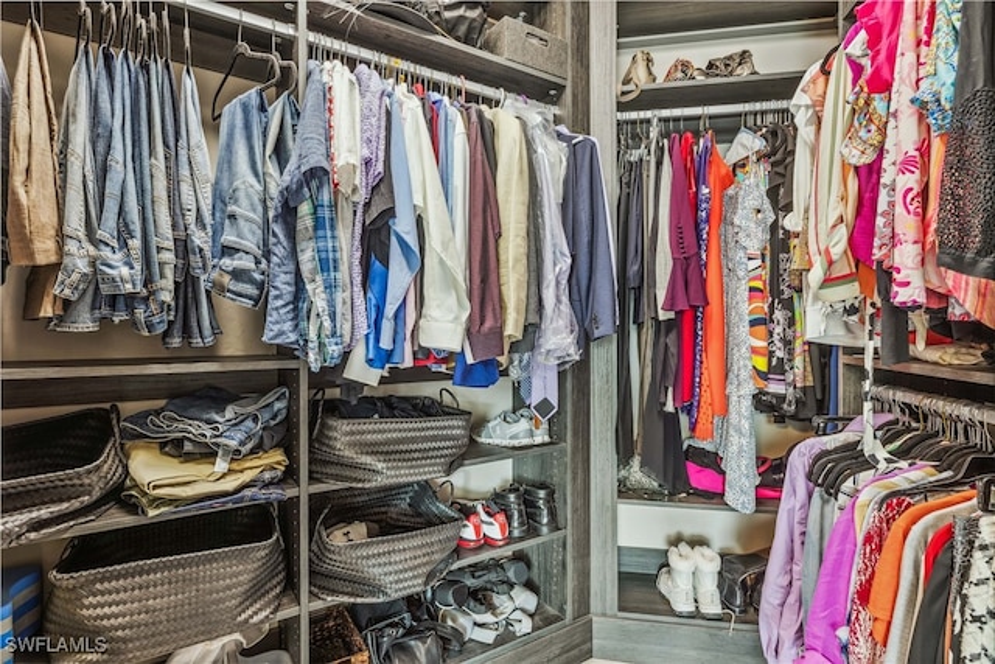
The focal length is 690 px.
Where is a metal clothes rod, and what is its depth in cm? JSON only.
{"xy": [703, 111], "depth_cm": 238.5}
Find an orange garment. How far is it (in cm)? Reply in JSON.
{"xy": [714, 311], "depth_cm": 223.9}
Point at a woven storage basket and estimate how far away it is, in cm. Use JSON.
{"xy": [389, 445], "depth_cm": 189.6}
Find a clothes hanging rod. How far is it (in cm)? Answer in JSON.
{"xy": [417, 70], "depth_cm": 204.3}
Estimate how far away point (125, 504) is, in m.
1.65
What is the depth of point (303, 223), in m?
1.71
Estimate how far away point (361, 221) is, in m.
1.79
